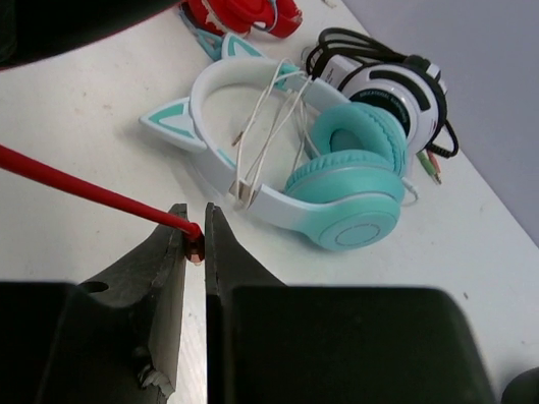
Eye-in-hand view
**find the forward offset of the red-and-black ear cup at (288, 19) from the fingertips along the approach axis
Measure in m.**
0.334 m along the approach axis.

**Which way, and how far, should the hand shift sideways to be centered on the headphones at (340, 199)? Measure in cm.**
From here, 9.4 cm to the right.

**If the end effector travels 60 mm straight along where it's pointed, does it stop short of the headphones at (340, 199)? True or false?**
true

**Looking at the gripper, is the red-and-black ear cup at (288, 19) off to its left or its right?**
It's right for the red-and-black ear cup at (288, 19).

